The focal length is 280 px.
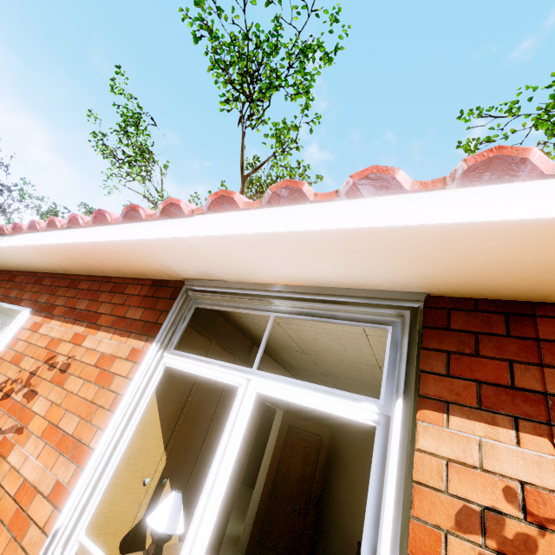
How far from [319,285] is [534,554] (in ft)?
4.85

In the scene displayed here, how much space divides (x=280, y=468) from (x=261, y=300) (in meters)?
4.18

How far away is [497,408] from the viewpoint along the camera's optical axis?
1251mm

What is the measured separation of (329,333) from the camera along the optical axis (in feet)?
9.78

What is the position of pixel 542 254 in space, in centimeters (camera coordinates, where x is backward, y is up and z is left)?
(-115, 10, -110)

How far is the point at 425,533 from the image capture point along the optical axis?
1.13 m

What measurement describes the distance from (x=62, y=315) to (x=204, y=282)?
2040 mm

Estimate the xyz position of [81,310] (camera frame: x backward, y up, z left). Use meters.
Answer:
(-3.14, -0.38, 2.21)

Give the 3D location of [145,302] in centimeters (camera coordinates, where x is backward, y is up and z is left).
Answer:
(-275, -25, 131)

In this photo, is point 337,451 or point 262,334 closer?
point 262,334

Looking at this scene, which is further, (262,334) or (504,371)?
(262,334)

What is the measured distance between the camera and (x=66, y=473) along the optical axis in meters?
1.99

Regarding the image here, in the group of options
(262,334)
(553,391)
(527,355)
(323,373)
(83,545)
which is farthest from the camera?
(323,373)

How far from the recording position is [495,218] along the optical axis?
3.57 feet

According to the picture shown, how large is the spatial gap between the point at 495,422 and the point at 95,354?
301cm

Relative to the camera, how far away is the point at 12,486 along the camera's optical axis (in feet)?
6.97

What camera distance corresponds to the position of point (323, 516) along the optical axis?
502 centimetres

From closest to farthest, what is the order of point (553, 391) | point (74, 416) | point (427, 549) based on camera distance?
point (427, 549) → point (553, 391) → point (74, 416)

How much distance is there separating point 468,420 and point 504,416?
5.5 inches

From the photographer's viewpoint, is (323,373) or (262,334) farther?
(323,373)

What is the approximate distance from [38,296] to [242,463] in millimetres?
3546

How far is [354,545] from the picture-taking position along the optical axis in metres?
4.64

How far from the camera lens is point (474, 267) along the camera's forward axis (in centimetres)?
134
